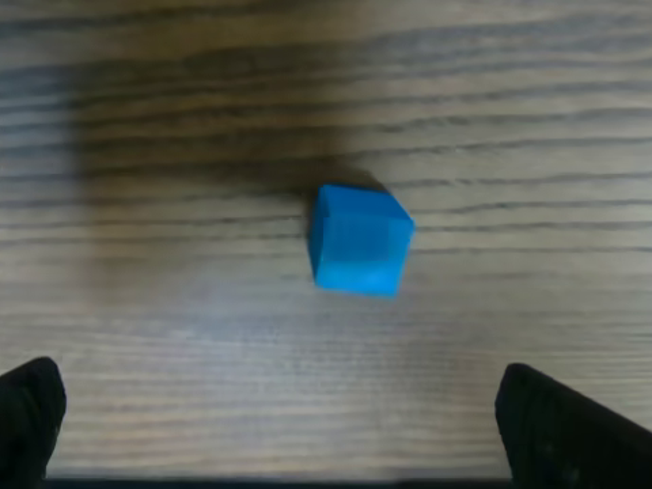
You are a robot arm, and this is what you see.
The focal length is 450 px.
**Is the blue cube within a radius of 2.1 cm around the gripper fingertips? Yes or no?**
No

